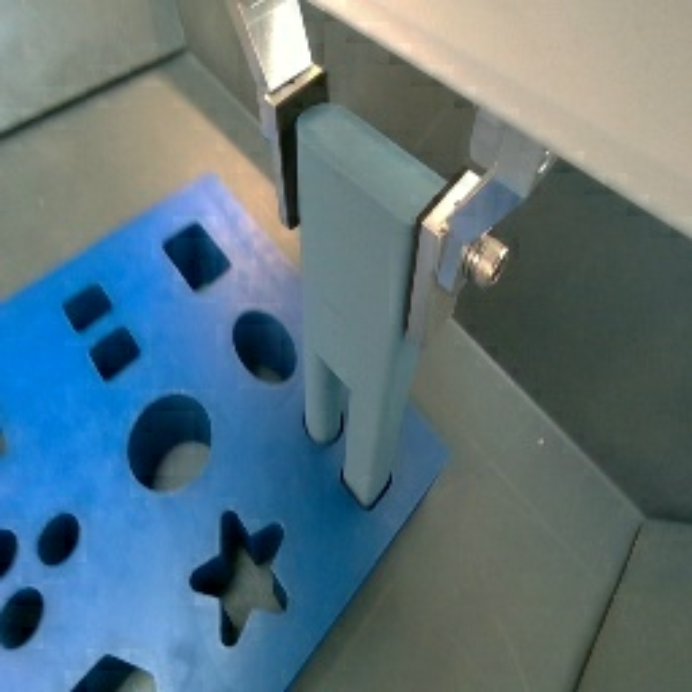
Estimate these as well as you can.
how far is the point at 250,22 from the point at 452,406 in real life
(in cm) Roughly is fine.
24 cm
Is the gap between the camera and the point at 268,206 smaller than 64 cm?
yes
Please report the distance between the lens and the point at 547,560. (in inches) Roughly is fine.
10 in
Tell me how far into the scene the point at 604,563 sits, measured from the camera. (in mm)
268 mm
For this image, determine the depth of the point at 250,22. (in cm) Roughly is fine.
12 cm
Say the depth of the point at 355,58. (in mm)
324 mm
